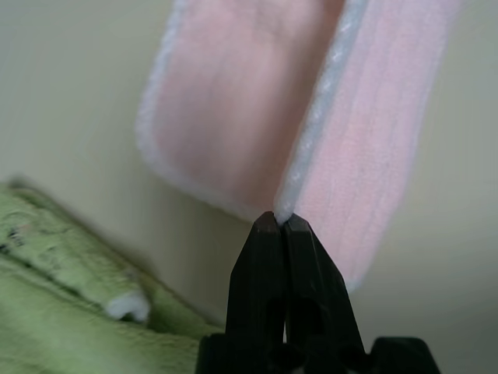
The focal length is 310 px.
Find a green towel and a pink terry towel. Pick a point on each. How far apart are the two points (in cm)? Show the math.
Green towel: pixel (66, 287), depth ~ 16.3 cm
Pink terry towel: pixel (282, 105), depth ~ 17.5 cm
Difference in the image plane ~ 15.4 cm
Depth difference = 17.5 - 16.3 = 1.2 cm
Straight-line distance = sqrt(difference in the image plane**2 + depth difference**2) = sqrt(15.4**2 + 1.2**2) = 15.4 cm
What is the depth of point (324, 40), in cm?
16.8
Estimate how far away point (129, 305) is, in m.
0.16
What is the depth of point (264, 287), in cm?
7.3
